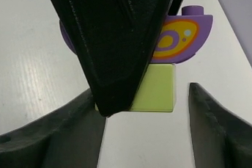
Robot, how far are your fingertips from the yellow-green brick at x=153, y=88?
About 3.6 cm from the yellow-green brick at x=153, y=88.

